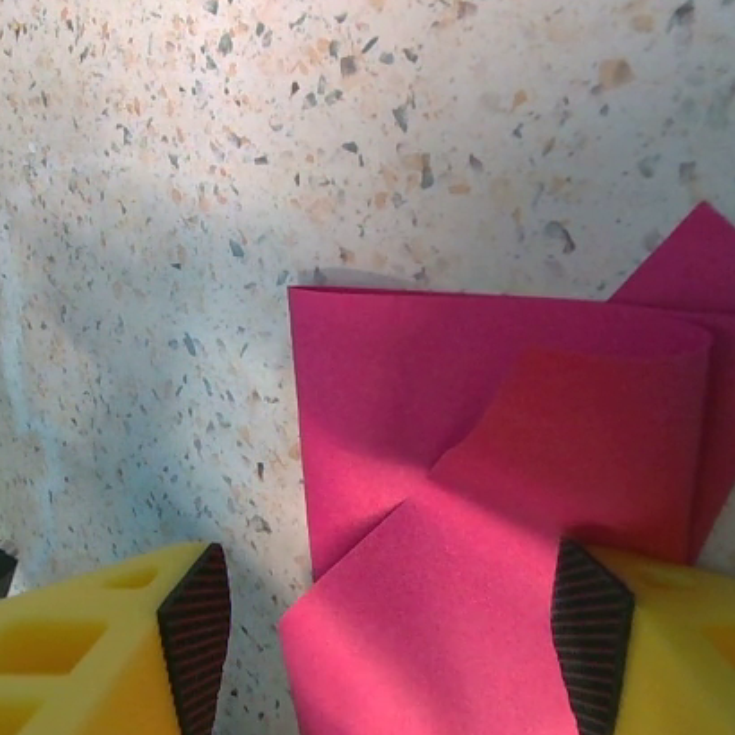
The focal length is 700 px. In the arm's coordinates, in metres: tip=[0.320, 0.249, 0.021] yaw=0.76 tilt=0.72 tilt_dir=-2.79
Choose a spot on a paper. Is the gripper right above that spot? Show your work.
Paper: at (477, 427)
Going straight down, the gripper lands at: (454, 538)
Offset right in the picture ≈ 0.004 m
Offset up in the picture ≈ 0.018 m
Picture right, in the arm's axes = (cos(yaw), sin(yaw)) = (cos(0.76), sin(0.76)) = (0.725, 0.689)
Picture up, in the arm's axes = (-sin(yaw), cos(yaw)) = (-0.689, 0.725)
Move = offset right * picture right + offset up * picture up = 0.004 * (0.725, 0.689) + 0.018 * (-0.689, 0.725) = (-0.010, 0.016) m
New position = tip + move = (0.320, 0.249) + (-0.010, 0.016) = (0.310, 0.265) m
Length of the move = sqrt((-0.010)^2 + 0.016^2) = 0.019 m
Lined up (within 0.02 m)? 0.019 < 0.02, so yes
